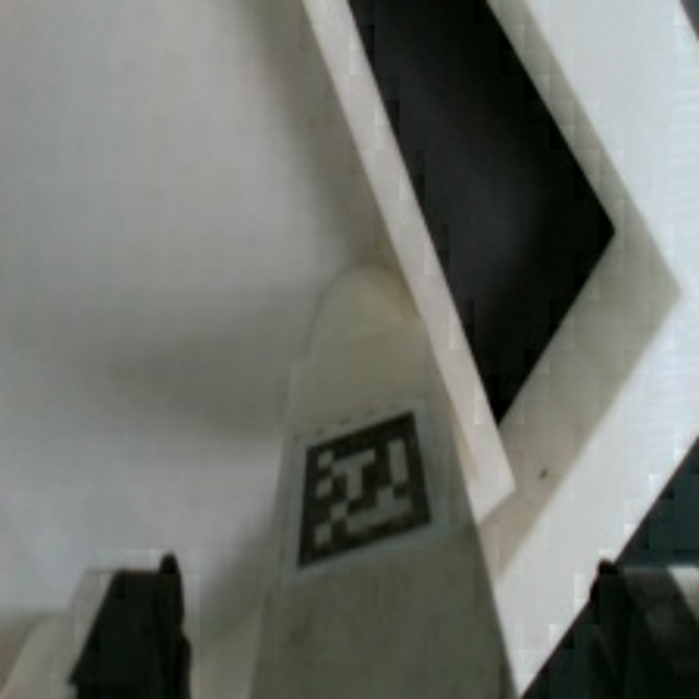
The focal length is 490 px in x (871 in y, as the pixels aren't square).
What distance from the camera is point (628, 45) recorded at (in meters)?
0.10

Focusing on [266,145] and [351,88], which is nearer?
[351,88]

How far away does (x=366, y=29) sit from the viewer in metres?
0.12

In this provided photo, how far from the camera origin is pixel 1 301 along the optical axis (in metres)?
0.11

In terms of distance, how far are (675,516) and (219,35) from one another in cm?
15.8

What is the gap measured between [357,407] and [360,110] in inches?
1.61

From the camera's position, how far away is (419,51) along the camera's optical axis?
123 millimetres

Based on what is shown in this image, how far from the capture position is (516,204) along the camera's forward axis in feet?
0.44

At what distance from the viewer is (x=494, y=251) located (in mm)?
136

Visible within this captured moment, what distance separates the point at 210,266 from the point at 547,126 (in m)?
0.09

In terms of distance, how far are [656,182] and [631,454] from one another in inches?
1.52

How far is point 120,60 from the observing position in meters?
0.12

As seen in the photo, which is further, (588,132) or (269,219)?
(269,219)

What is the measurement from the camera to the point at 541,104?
0.13m

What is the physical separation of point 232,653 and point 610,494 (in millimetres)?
113

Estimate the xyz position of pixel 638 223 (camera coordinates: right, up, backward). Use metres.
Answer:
(0.064, 0.015, -0.111)

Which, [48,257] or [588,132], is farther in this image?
[48,257]

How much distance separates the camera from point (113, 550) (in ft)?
0.44

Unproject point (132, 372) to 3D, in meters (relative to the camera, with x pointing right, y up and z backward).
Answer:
(-0.063, -0.005, -0.140)

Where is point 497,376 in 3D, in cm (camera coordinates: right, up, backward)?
(4.2, -0.5, -14.3)

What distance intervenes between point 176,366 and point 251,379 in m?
0.02
